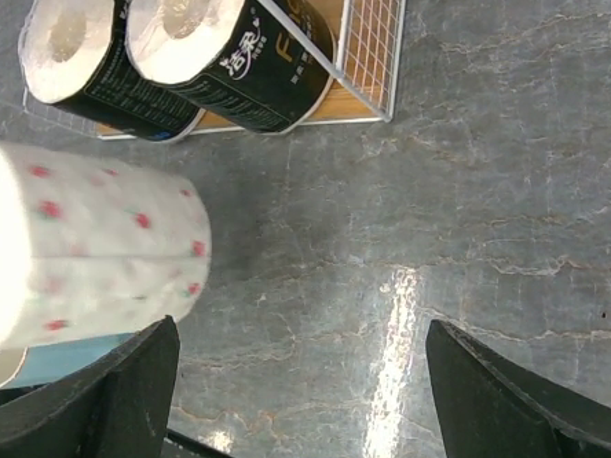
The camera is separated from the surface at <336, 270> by 38.1 cm.
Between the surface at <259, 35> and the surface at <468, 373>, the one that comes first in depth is the surface at <468, 373>.
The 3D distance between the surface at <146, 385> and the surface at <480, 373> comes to 7.1 cm.
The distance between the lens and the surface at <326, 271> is 38.5 cm.
